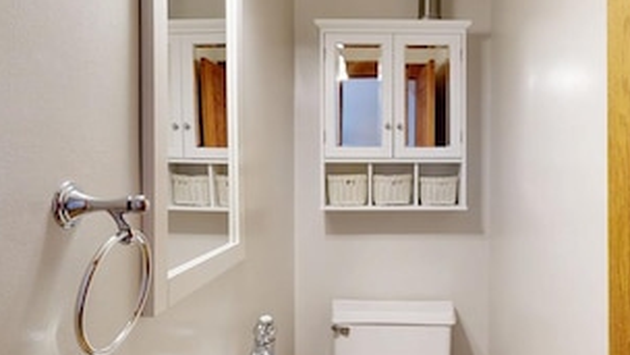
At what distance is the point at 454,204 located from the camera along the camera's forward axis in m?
2.07

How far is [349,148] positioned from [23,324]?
1.56m

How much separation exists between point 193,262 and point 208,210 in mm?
171

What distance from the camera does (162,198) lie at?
3.11 feet

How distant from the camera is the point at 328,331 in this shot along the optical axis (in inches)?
89.3

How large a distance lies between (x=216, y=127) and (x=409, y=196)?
102cm

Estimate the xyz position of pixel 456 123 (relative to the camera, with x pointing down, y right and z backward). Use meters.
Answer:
(-0.22, 0.60, -2.03)

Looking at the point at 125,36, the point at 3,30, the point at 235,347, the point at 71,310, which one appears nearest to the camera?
the point at 3,30

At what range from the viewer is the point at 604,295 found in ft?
3.15

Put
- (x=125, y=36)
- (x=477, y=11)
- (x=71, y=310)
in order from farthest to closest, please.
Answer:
1. (x=477, y=11)
2. (x=125, y=36)
3. (x=71, y=310)

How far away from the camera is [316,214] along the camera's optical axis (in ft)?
7.48

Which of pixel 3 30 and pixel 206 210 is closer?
pixel 3 30

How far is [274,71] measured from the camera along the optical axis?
1.98 meters

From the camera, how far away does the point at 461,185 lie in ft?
6.72

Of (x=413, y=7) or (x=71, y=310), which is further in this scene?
(x=413, y=7)

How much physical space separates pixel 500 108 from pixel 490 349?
104cm

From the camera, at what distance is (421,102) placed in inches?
81.1

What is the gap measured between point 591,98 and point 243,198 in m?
0.98

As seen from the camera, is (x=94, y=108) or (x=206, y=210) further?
(x=206, y=210)

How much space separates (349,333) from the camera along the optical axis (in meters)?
2.05

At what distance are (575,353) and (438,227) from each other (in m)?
1.10

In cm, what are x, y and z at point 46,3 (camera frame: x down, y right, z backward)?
(-21, -32, -68)

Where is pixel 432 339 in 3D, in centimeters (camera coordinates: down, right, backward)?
(65, 48, -199)
